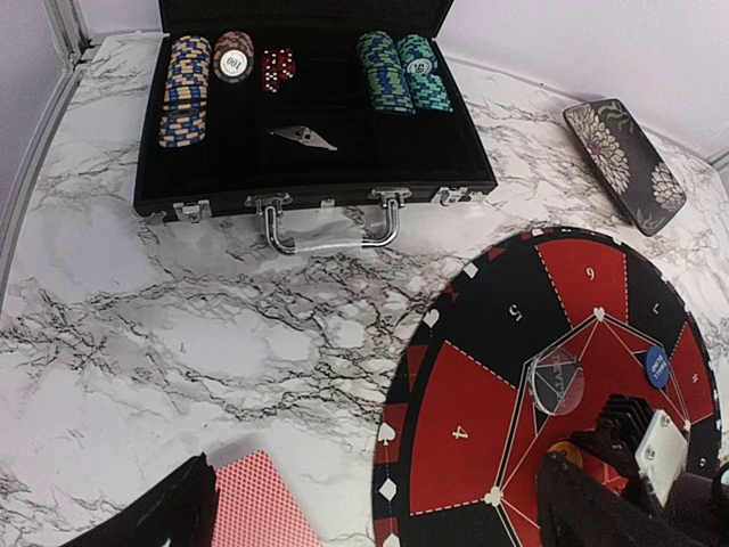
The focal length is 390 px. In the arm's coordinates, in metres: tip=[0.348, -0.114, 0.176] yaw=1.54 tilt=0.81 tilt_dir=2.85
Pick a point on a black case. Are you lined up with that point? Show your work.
Black case: pixel (426, 153)
Where the gripper would land, going straight down: (312, 440)
Error right in the picture ≈ 0.087 m
Error up in the picture ≈ 0.233 m
Picture right, in the arm's axes = (cos(yaw), sin(yaw)) = (cos(1.54), sin(1.54)) = (0.031, 1.000)
Picture up, in the arm's axes = (-sin(yaw), cos(yaw)) = (-1.000, 0.031)
Move = error right × picture right + error up × picture up = 0.087 × (0.031, 1.000) + 0.233 × (-1.000, 0.031) = (-0.230, 0.094) m
Target = tip + move = (0.348, -0.114) + (-0.230, 0.094) = (0.118, -0.020) m
Distance to move = √((-0.230)² + 0.094²) = 0.248 m
Lined up (within 0.02 m)? 0.248 ≥ 0.02, so no
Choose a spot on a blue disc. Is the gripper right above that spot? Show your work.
Blue disc: pixel (656, 359)
Where the gripper would land, going straight down: (312, 440)
Error right in the picture ≈ 0.369 m
Error up in the picture ≈ 0.049 m
Picture right, in the arm's axes = (cos(yaw), sin(yaw)) = (cos(1.54), sin(1.54)) = (0.031, 1.000)
Picture up, in the arm's axes = (-sin(yaw), cos(yaw)) = (-1.000, 0.031)
Move = error right × picture right + error up × picture up = 0.369 × (0.031, 1.000) + 0.049 × (-1.000, 0.031) = (-0.038, 0.371) m
Target = tip + move = (0.348, -0.114) + (-0.038, 0.371) = (0.310, 0.257) m
Distance to move = √((-0.038)² + 0.371²) = 0.373 m
Lined up (within 0.02 m)? 0.373 ≥ 0.02, so no
